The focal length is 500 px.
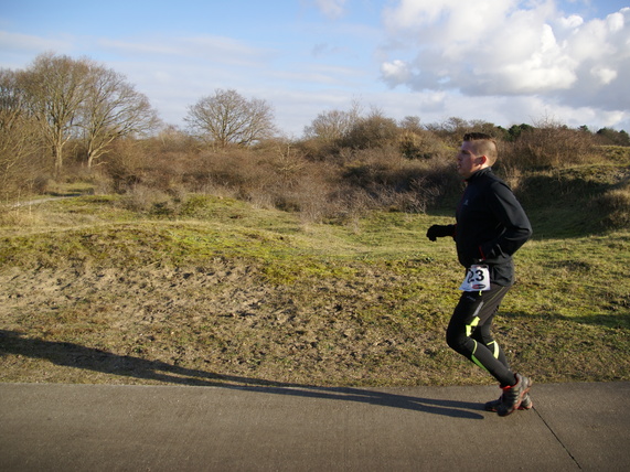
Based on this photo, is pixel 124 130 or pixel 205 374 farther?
pixel 124 130

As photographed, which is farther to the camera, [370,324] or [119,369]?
[370,324]

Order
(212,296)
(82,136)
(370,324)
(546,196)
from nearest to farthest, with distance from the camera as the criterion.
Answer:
1. (370,324)
2. (212,296)
3. (546,196)
4. (82,136)

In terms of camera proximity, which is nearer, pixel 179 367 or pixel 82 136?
pixel 179 367

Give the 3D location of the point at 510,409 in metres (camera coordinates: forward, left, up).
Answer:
(3.58, -1.41, -1.26)

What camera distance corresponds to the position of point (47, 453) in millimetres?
3244

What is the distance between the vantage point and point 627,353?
472 cm

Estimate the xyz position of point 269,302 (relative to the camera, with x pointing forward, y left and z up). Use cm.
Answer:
(654, 59, -87)

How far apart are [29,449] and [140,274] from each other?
454 centimetres

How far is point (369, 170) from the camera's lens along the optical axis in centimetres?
3010

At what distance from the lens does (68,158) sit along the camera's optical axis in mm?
44740

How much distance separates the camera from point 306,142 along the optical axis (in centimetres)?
4253

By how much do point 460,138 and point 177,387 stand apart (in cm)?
4085

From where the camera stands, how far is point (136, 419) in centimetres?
365

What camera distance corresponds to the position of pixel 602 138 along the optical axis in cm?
3395

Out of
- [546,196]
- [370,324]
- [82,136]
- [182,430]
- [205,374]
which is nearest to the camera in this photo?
[182,430]

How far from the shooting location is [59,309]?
21.0 ft

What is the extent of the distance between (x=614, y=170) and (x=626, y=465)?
2066cm

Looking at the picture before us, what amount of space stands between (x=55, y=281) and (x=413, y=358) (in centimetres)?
552

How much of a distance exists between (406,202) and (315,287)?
16.9 meters

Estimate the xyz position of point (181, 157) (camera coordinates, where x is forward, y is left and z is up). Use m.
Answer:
(31.30, 8.30, 4.91)

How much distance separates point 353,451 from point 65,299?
16.8ft

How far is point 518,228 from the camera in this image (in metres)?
3.41
